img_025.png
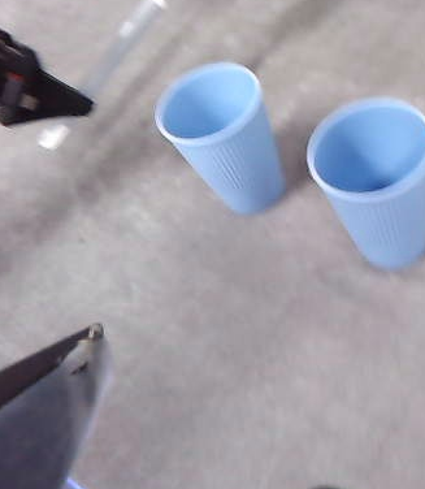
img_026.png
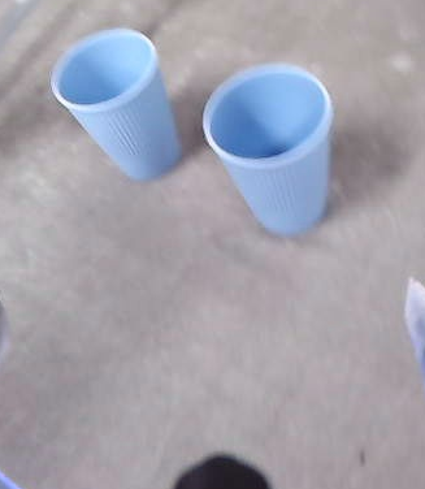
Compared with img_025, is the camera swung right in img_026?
Yes
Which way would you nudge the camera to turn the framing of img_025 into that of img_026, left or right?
Right
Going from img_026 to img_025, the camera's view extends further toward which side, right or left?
Left
